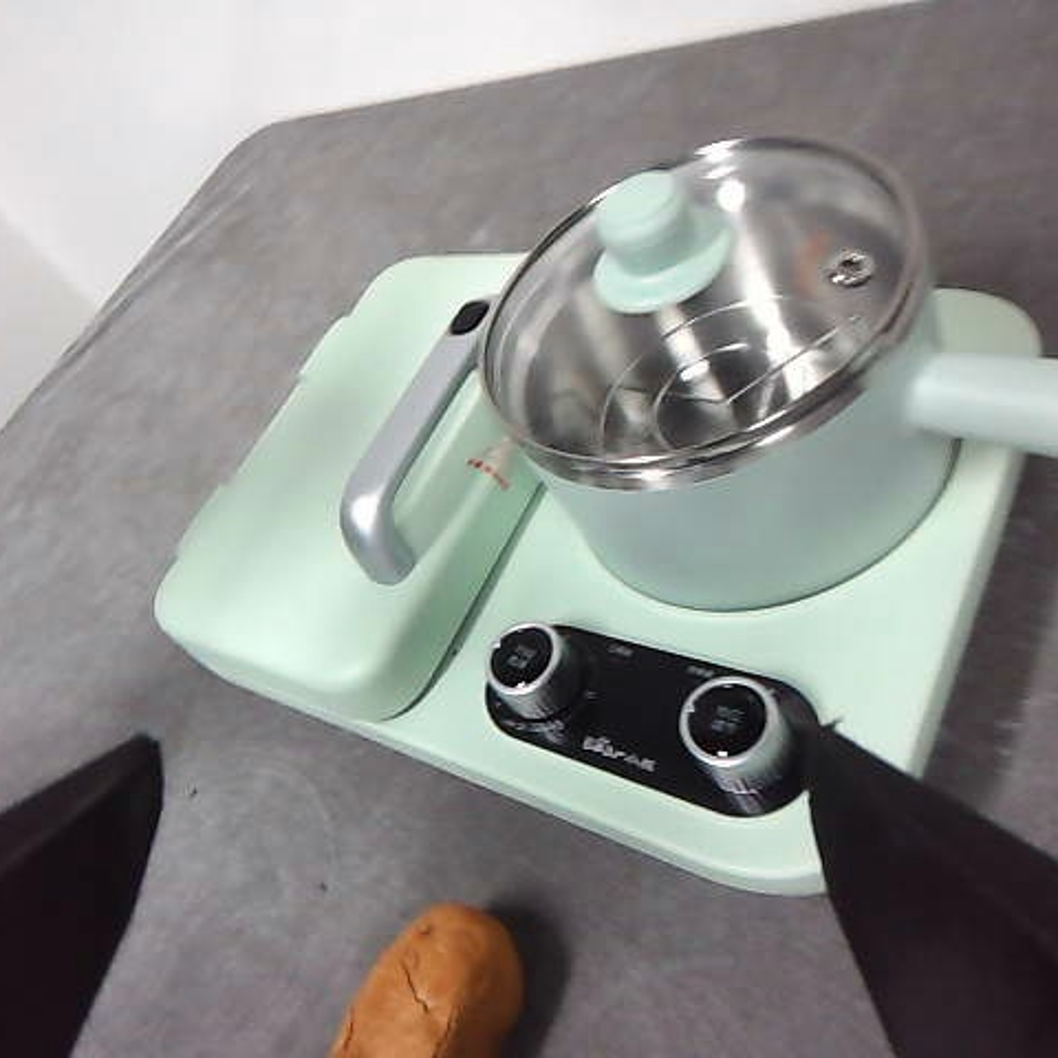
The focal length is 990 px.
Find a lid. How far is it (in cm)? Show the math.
Position in the image: (702, 314)
Endpoints: (500, 415), (910, 205)
Size in the image = √((910 - 500)² + (415 - 205)²) = 461 px
True size ≈ 15.0 cm
Depth = focal length · true size / size in the image = 990 · 15.0 / 461 = 32.2 cm
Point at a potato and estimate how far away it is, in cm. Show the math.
Position in the image: (444, 992)
Endpoints: (366, 980), (521, 980)
Size in the image = 521 - 366 = 155 px
True size ≈ 5.6 cm
Depth = focal length · true size / size in the image = 990 · 5.6 / 155 = 35.8 cm
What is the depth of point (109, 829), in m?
0.107
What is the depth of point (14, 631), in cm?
70.2
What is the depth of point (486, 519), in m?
0.433
